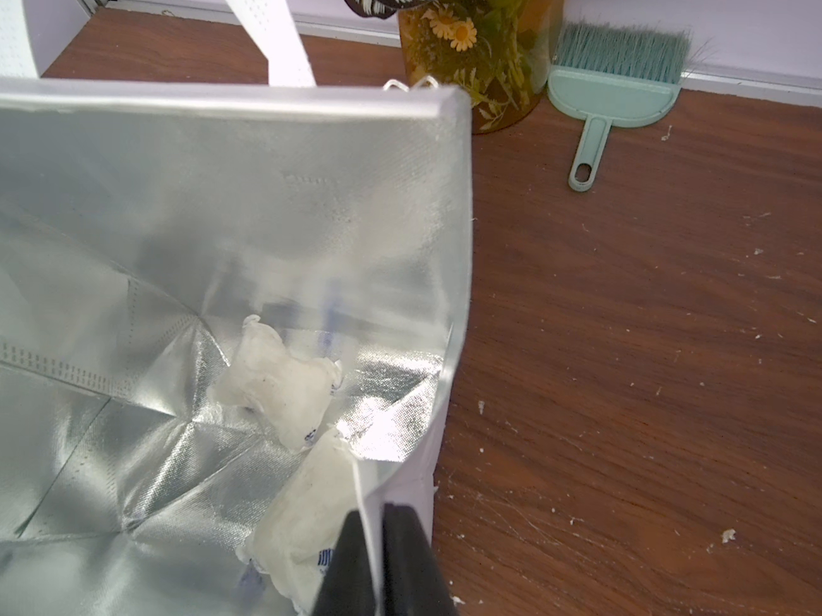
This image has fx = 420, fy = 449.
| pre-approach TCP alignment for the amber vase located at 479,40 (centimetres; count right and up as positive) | +9, +11 |
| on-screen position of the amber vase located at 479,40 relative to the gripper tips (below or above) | above |
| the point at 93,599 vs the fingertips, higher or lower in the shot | lower |
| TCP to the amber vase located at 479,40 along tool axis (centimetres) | 34 |
